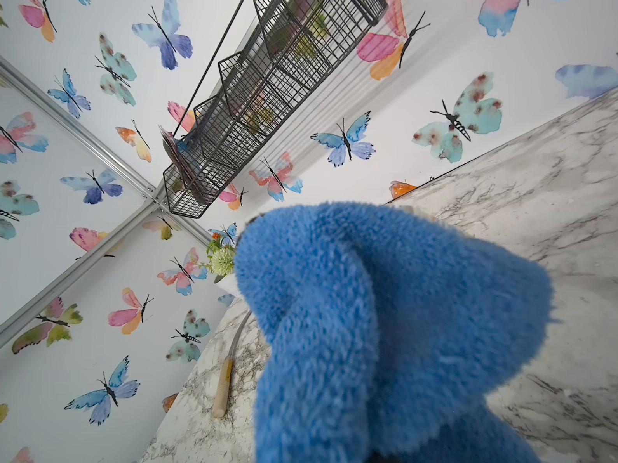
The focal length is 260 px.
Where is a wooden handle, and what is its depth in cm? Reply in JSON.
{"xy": [225, 374], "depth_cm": 54.7}
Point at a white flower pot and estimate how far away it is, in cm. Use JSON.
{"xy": [228, 284], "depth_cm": 68.2}
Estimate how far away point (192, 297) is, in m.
0.860
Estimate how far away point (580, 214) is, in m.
0.268
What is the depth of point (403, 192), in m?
0.581
